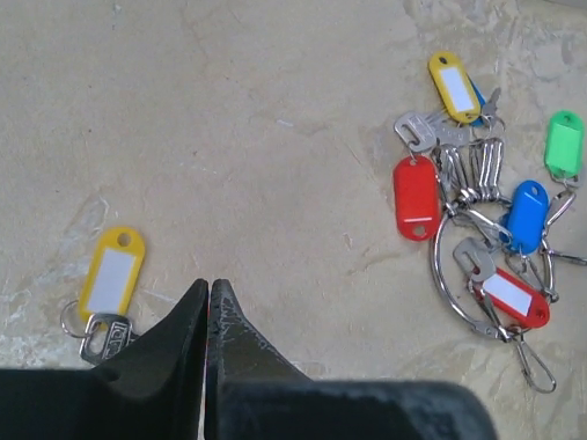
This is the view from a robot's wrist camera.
If the robot visits the blue tag at <529, 207> first and then the red-tagged key at <413, 175>, which way does it travel between them, left or right?
left

To guard the red-tagged key at <413, 175> against a sideways collision with the blue tag at <529, 207>, on which side of the red-tagged key at <413, 175> should a bumper go, left or right?
right

